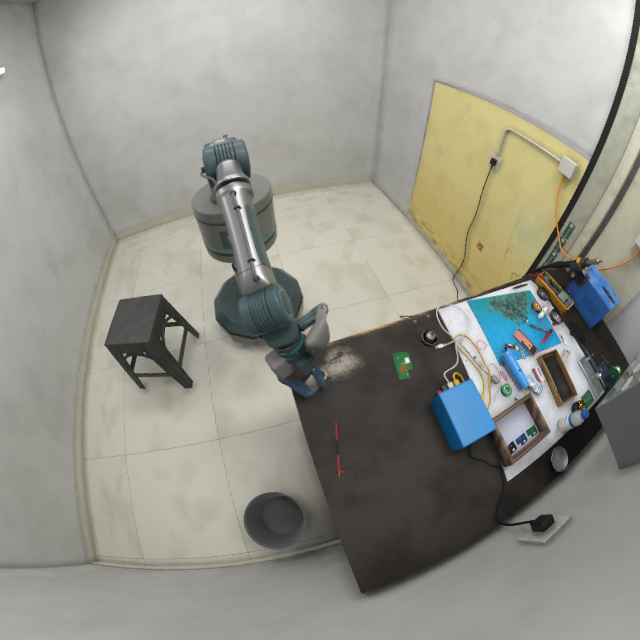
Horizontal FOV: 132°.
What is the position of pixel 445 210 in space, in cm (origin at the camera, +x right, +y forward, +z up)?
(91.4, 177.9, 79.7)

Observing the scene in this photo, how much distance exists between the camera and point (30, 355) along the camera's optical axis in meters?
0.917

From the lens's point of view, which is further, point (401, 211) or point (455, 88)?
point (401, 211)

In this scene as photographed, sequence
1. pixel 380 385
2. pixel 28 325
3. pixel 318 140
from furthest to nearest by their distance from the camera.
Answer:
1. pixel 318 140
2. pixel 28 325
3. pixel 380 385

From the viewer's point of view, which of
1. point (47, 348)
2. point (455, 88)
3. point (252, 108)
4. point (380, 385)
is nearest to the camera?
point (380, 385)

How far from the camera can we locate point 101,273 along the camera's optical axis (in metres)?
1.875

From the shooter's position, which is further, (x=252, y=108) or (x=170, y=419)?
(x=252, y=108)

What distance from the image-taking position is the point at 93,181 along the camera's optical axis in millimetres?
1672

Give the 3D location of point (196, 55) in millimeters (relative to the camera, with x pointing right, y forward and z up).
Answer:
(-910, 1238, 1950)

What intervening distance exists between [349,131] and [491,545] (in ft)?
9.439

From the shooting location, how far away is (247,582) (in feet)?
2.007

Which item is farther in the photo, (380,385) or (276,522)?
(276,522)

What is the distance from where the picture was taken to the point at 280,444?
126.8 cm

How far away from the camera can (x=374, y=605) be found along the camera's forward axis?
1.057 feet

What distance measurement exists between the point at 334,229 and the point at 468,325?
1669 mm

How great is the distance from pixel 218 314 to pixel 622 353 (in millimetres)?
2050

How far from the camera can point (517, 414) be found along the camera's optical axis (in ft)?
1.920

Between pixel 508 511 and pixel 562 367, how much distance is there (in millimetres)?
488

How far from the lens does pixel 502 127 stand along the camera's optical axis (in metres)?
1.020

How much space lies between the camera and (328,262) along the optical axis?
1975 millimetres

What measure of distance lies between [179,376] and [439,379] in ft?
4.071

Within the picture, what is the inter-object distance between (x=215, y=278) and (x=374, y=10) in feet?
8.510

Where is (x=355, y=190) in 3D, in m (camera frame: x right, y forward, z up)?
(0.359, 2.591, 1.308)
